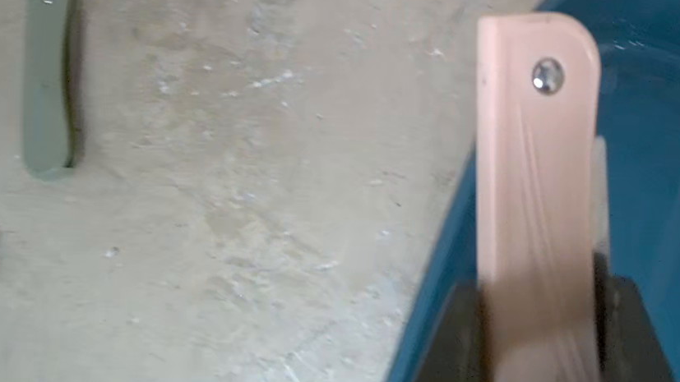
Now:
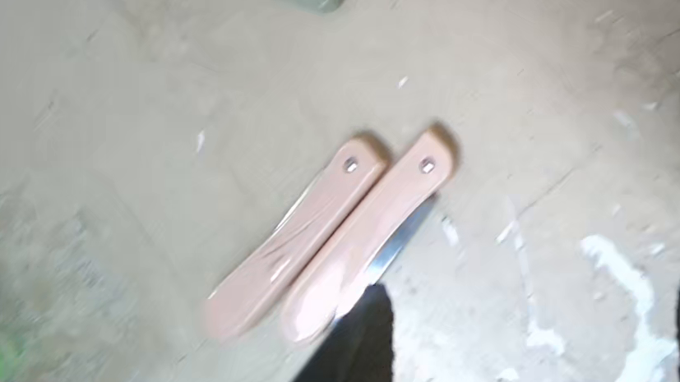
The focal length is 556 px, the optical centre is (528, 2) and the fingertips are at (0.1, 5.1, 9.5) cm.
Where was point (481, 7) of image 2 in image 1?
[105, 342]
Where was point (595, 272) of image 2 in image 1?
out of view
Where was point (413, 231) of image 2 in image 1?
out of view
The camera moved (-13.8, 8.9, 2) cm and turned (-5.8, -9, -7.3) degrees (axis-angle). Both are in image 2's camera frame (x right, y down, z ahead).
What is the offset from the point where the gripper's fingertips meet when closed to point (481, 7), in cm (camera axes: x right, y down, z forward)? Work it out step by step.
Match in image 1: (105, 342)
Lens distortion: small
Without the rotation = (105, 342) rotated by (5.8, 9, 7.3) degrees = (215, 198)
Shift in x = 215 - 481 = -266 px
Pixels from centre = 215 - 528 = -313 px
Depth = (focal length * move right - pixels from centre * move ahead) / shift = (556 * (-13.8) - (-313) * 2) / (-266) = (-7672.8 - (-626)) / (-266) = -7046.8 / (-266) = 26.5 cm
Right of the camera = (x - centre x) * depth / focal length = (481 - 528) * 26.5 / 556 = -2.2 cm
Down from the camera = (y - centre y) * depth / focal length = (7 - 2) * 26.5 / 556 = 0.2 cm
Offset = (right, down, depth) - fingertips = (-2.2, 0.2, 26.5) - (0.1, 5.1, 9.5) = (-2.3, -4.9, 17.0) cm
Is that point where the fingertips would close? no
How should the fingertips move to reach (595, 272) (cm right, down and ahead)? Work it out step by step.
Match in image 1: out of view, so can't triangulate
Estimated depth: about 23.0 cm
Right of the camera: about 2.8 cm
Down from the camera: about 10.4 cm
Offset = (right, down, depth) - fingertips = (2.8, 10.4, 23.0) - (0.1, 5.1, 9.5) = (2.7, 5.3, 13.5) cm
Is that point where the fingertips would close? no
